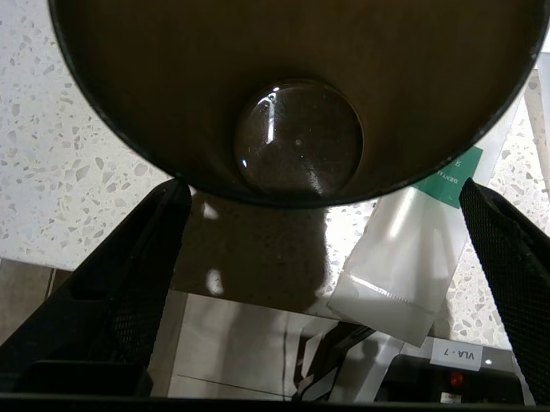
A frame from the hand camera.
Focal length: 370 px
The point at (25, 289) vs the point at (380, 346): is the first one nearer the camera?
Yep
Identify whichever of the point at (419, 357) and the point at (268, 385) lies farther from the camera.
The point at (268, 385)
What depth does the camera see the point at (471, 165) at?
0.155m
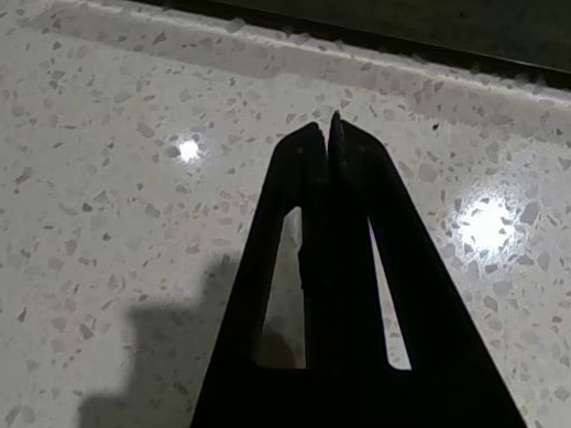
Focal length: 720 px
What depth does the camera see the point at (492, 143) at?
0.213m
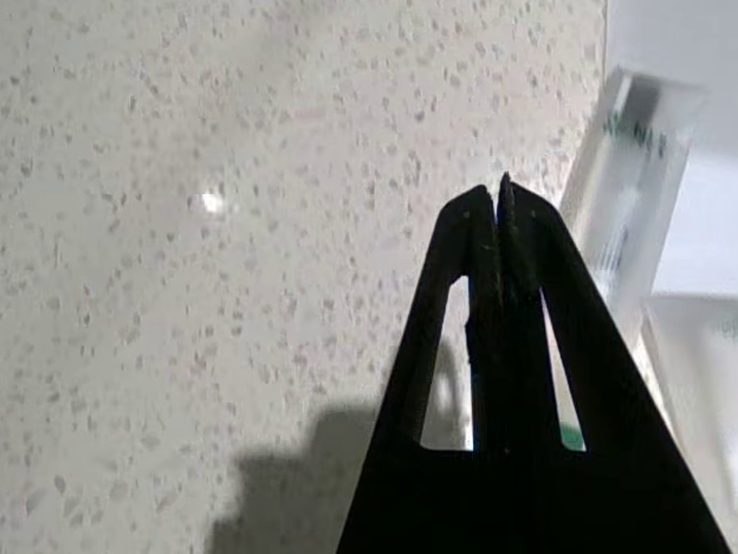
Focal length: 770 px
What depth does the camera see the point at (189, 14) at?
0.301m
